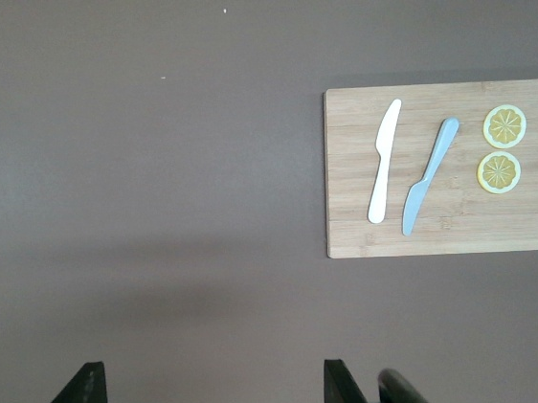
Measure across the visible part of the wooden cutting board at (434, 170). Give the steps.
True size ≈ 23.8 cm
Edge pixels: (431, 84), (437, 254)
Size in pixels = √((437 − 431)² + (254 − 84)²) = 170 px
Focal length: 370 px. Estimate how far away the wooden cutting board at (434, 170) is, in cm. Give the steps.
Distance from the camera = focal length × true size / size in pixels = 370 × 23.8 / 170 = 51.8 cm
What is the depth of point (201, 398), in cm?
57.2
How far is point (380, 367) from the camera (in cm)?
56.2
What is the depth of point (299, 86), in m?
0.524
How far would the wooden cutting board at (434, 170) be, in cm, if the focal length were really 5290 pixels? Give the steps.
Distance from the camera = focal length × true size / size in pixels = 5290 × 23.8 / 170 = 740.6 cm
